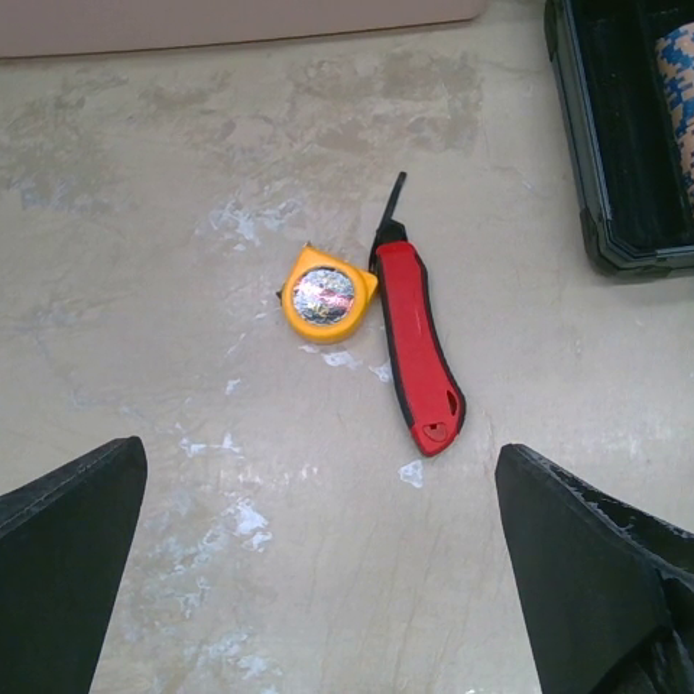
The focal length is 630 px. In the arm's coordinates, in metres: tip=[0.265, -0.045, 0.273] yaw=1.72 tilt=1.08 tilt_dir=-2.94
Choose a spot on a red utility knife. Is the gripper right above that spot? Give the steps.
Red utility knife: at (430, 393)
Where the gripper would land: (374, 483)
Offset right in the image ≈ 0.035 m
Offset up in the image ≈ 0.054 m
Image right, in the arm's axes = (cos(yaw), sin(yaw)) = (cos(1.72), sin(1.72)) = (-0.149, 0.989)
Image up, in the arm's axes = (-sin(yaw), cos(yaw)) = (-0.989, -0.149)
Move = offset right × image right + offset up × image up = 0.035 × (-0.149, 0.989) + 0.054 × (-0.989, -0.149) = (-0.059, 0.027) m
Goal = tip + move = (0.265, -0.045) + (-0.059, 0.027) = (0.206, -0.018) m
Distance to move = √((-0.059)² + 0.027²) = 0.065 m
Lined up (within 0.02 m)? 0.065 ≥ 0.02, so no
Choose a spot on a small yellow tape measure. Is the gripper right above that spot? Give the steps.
Small yellow tape measure: at (327, 292)
Where the gripper would land: (374, 483)
Offset right in the image ≈ -0.029 m
Offset up in the image ≈ 0.122 m
Image right, in the arm's axes = (cos(yaw), sin(yaw)) = (cos(1.72), sin(1.72)) = (-0.149, 0.989)
Image up, in the arm's axes = (-sin(yaw), cos(yaw)) = (-0.989, -0.149)
Move = offset right × image right + offset up × image up = -0.029 × (-0.149, 0.989) + 0.122 × (-0.989, -0.149) = (-0.116, -0.047) m
Goal = tip + move = (0.265, -0.045) + (-0.116, -0.047) = (0.149, -0.092) m
Distance to move = √((-0.116)² + (-0.047)²) = 0.125 m
Lined up (within 0.02 m)? 0.125 ≥ 0.02, so no
